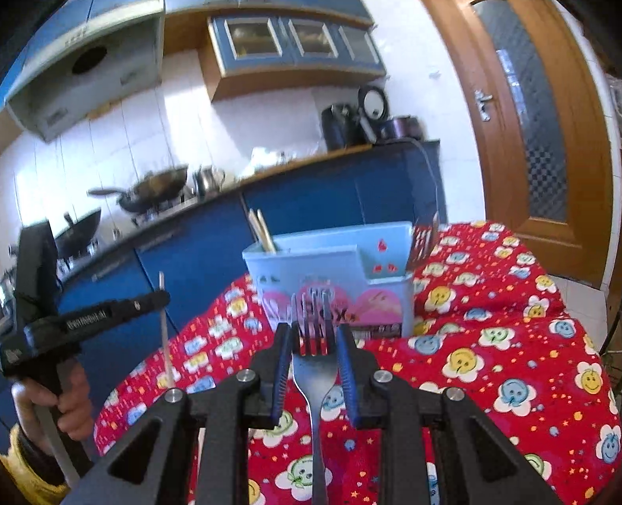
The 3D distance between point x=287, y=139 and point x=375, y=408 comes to one thousand four hundred fifty-three millimetres.
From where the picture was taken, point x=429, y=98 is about one thousand one hundred forty-seven millimetres away.
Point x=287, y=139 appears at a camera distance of one thousand three hundred seventeen millimetres.
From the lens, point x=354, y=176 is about nine hundred sixty-six millimetres away.
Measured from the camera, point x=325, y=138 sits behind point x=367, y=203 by two hundred thirty-nine millimetres.
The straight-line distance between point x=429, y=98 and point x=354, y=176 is eight hundred sixty-eight millimetres.
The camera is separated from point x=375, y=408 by sixty-three millimetres.
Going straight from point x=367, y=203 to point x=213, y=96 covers nine hundred forty-eight millimetres.
